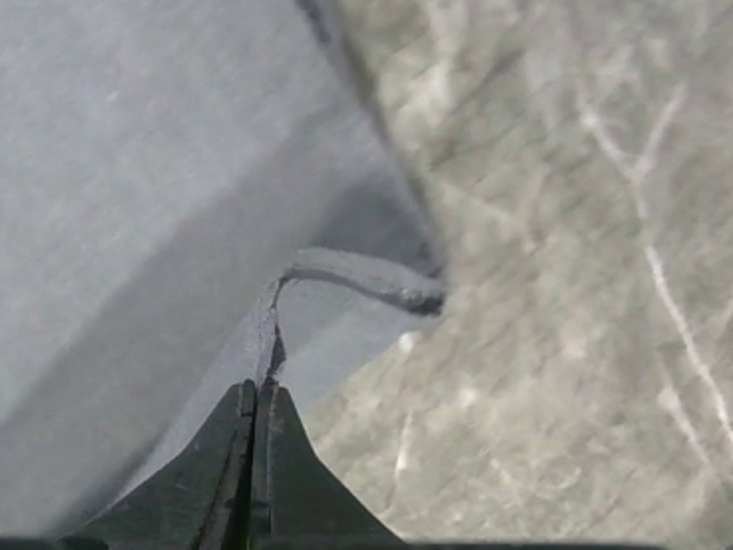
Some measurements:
[INFO] the point at (98, 343) range from camera (centimetres): 24
[INFO] estimated 3D distance, the point at (351, 443) to the point at (122, 377) (centimetres): 8
[INFO] spatial distance the point at (98, 343) to the point at (676, 76) (centimetres): 19
[INFO] distant one of the point at (492, 379), the point at (331, 4): point at (492, 379)
[INFO] depth to the point at (122, 377) (centimetres): 24
[INFO] the point at (678, 58) z-depth (centimetres): 23
[INFO] the point at (676, 76) camera depth (centimetres): 23
[INFO] the point at (351, 443) camera depth (centimetres): 26
